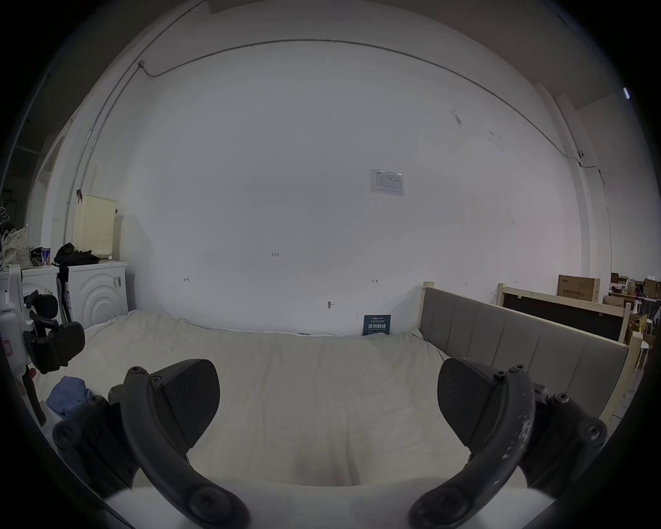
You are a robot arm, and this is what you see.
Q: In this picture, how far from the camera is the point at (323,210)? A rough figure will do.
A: About 115 centimeters
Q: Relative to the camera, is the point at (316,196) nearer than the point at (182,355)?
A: No
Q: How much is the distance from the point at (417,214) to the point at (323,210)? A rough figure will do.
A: About 62 centimeters
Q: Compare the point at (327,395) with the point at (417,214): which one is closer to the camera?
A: The point at (327,395)
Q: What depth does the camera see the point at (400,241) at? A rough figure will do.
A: About 119 centimeters
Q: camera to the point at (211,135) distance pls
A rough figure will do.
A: About 107 centimeters
